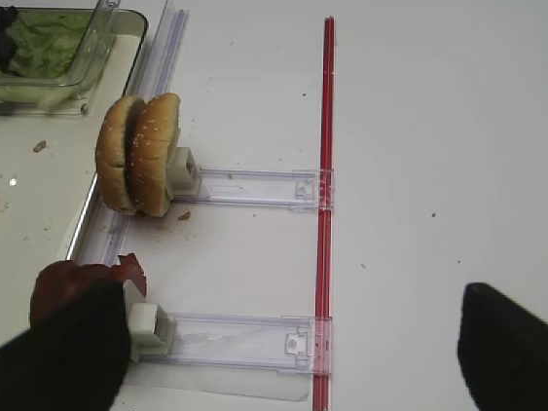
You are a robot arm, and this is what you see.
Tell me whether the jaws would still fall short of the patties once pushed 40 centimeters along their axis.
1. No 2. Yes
1
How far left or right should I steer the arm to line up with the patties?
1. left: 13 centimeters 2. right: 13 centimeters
1
